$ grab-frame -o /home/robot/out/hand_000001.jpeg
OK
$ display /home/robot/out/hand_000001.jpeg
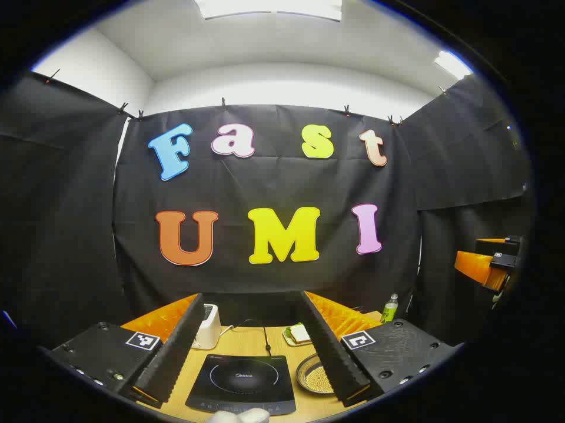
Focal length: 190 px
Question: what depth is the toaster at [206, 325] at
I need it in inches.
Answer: approximately 18.4 inches

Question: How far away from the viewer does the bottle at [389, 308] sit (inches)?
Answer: approximately 22.3 inches

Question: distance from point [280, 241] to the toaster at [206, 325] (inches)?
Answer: approximately 20.2 inches

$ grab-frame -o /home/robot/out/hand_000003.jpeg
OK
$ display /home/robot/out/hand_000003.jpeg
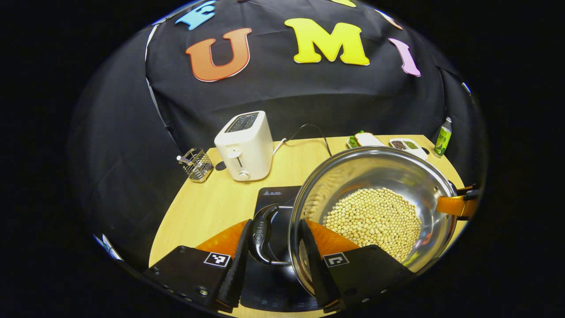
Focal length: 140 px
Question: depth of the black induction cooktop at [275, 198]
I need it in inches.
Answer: approximately 10.9 inches

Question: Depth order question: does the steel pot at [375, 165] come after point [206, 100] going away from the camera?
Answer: no

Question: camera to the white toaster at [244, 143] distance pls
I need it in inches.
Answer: approximately 12.0 inches

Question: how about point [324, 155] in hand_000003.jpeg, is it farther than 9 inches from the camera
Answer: yes

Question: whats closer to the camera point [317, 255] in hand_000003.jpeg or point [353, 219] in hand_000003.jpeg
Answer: point [317, 255] in hand_000003.jpeg

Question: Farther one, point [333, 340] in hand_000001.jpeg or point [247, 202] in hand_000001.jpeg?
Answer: point [247, 202] in hand_000001.jpeg

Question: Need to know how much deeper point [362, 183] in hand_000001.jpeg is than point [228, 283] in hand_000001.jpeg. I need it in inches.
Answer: approximately 8.9 inches

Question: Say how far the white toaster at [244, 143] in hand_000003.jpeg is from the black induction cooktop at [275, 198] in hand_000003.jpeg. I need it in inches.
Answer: approximately 5.9 inches

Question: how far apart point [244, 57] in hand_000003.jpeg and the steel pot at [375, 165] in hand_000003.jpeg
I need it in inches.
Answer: approximately 22.7 inches

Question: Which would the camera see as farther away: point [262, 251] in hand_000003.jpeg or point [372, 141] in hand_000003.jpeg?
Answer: point [372, 141] in hand_000003.jpeg

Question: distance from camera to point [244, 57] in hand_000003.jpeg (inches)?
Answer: approximately 15.1 inches

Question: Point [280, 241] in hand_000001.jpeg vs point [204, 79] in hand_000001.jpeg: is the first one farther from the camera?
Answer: no

